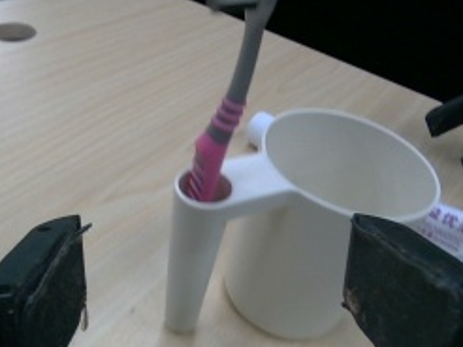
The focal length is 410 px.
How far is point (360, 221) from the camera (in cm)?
9.5
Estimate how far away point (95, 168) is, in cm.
29.8
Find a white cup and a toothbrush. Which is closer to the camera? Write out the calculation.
White cup: at (332, 168), depth ≈ 21.5 cm
Toothbrush: at (209, 149), depth ≈ 13.7 cm
Compare the depths: 13.7 < 21.5
Answer: toothbrush
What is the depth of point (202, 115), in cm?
36.7
